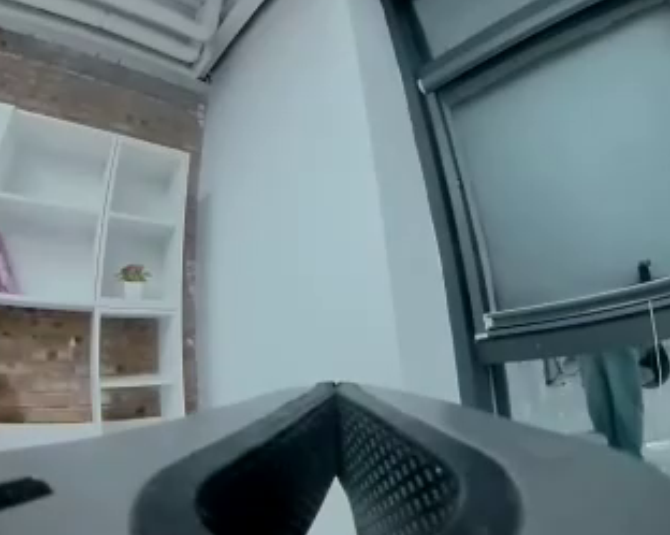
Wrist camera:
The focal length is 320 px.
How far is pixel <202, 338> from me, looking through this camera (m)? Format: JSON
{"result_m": 1.354}
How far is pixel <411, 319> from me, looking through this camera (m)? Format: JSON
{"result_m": 0.704}
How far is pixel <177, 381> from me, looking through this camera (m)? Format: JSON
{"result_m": 1.100}
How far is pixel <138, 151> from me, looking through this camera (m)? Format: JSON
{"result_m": 1.148}
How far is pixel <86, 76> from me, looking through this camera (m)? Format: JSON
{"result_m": 1.232}
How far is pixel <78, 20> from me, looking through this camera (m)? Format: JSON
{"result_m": 0.996}
